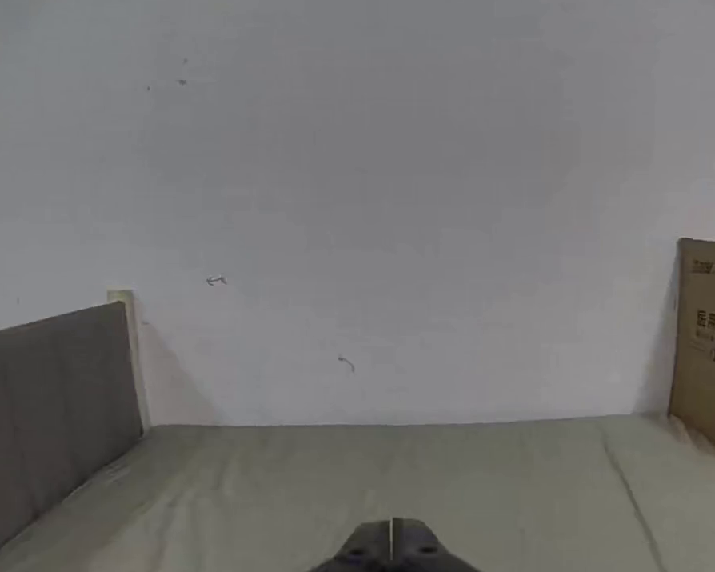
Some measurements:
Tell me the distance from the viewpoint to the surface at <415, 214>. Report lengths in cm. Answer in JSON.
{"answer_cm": 109.1}

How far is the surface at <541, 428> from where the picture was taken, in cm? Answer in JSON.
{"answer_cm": 102.6}

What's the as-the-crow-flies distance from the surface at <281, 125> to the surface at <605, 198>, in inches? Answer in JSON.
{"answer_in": 33.1}

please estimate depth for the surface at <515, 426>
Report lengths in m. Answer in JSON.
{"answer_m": 1.057}

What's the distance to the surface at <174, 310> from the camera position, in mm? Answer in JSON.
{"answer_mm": 1156}

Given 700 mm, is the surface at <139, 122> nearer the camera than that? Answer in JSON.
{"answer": false}

